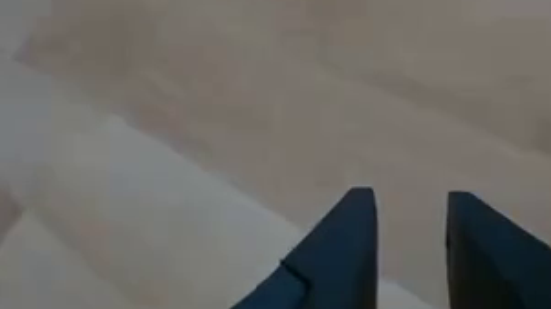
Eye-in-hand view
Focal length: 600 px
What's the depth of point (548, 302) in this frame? Approximately 6.3 cm
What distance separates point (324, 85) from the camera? Approximately 18.7 cm
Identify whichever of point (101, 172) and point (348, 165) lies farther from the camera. Point (101, 172)
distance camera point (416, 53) Approximately 17.4 cm
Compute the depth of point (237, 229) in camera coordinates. Approximately 18.4 cm
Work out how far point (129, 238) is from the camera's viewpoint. Approximately 20.6 cm
